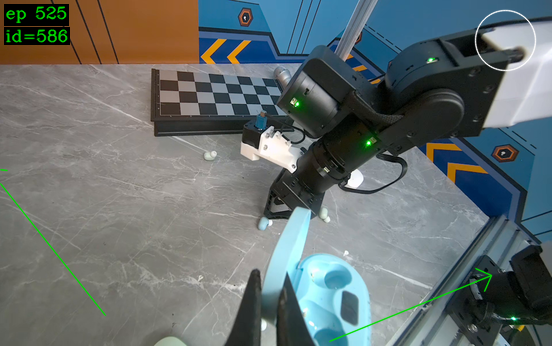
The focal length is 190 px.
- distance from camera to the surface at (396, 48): 669 millimetres
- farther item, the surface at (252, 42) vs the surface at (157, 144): the surface at (252, 42)
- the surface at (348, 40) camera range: 782 millimetres
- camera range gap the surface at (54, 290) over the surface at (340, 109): 34 millimetres
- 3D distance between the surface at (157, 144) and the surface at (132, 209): 125 millimetres
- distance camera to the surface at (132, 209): 297 millimetres
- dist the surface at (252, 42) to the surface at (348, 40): 421 millimetres
